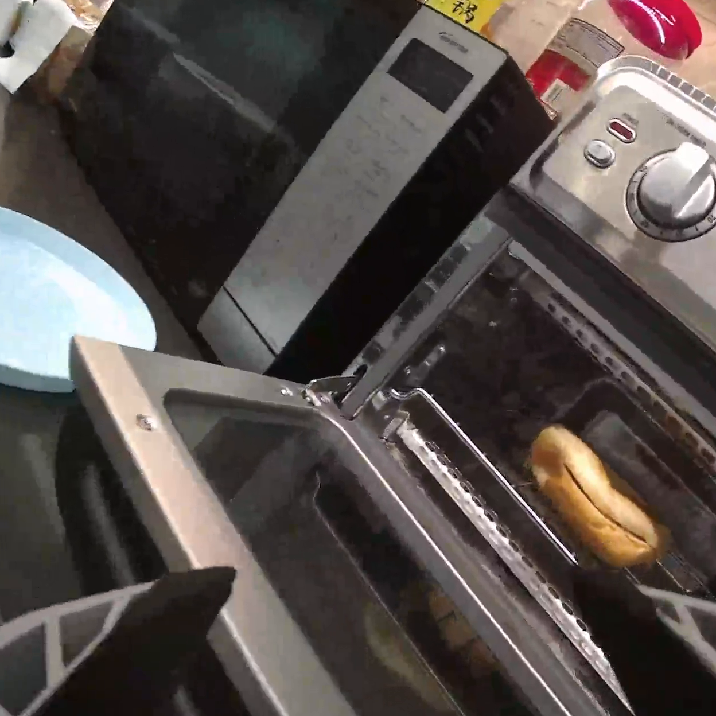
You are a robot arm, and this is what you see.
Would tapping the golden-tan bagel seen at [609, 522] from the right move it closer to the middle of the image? yes
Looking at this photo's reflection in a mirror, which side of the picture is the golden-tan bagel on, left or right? left
